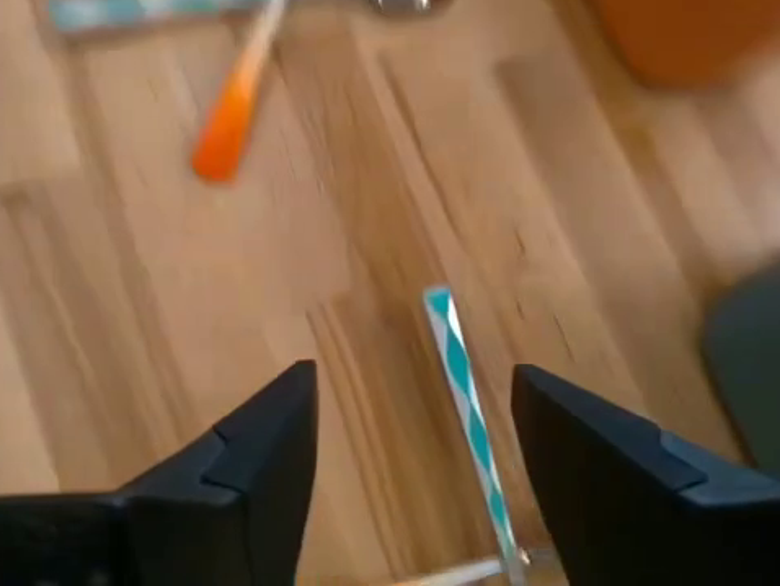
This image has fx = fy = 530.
Camera view: the blue-handled spoon @ 467,390 left or right of the gripper?
Answer:
Right
How far is it, along the gripper's heading, from the fingertips to the blue-handled spoon @ 467,390?
Answer:
~8 centimetres
Figure out if the end effector must move up or down in its own image frame to point at the blue-handled spoon @ 467,390.
Answer:
Down
